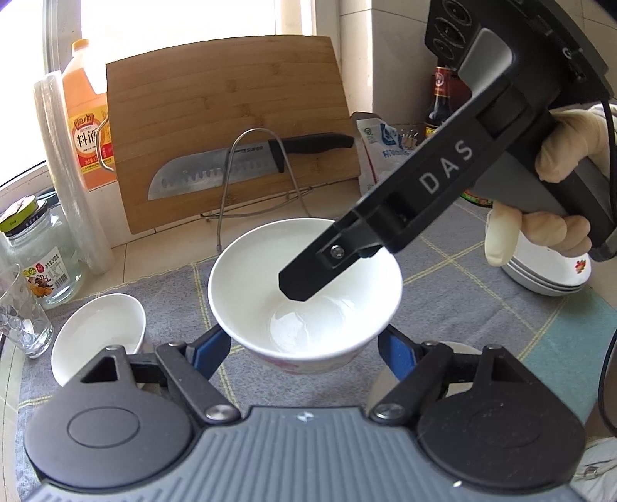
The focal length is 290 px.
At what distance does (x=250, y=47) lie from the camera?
1.062 feet

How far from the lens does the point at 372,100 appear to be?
1.553 ft

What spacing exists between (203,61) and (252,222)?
24.7cm

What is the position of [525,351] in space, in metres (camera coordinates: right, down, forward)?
(0.219, 0.093, 0.214)

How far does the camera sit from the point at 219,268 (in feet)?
0.522

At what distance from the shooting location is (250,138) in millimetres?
345

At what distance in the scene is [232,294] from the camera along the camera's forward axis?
0.520 ft

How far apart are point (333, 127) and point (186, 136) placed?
21.1cm

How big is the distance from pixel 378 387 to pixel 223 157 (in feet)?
1.003

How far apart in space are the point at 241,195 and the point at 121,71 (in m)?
0.251

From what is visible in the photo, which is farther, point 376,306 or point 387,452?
point 376,306

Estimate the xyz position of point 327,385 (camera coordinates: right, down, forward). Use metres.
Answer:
(0.018, 0.101, 0.215)

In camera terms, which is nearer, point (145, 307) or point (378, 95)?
point (145, 307)

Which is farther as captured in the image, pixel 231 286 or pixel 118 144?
pixel 118 144

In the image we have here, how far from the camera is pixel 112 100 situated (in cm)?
26.5

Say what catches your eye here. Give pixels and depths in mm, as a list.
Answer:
- grey mat (444, 270): 320 mm
- cutting board (231, 116): 336 mm
- white bowl (257, 283): 176 mm
- knife (216, 170): 337 mm

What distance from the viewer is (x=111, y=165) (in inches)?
13.15

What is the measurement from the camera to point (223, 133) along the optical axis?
33.6 cm
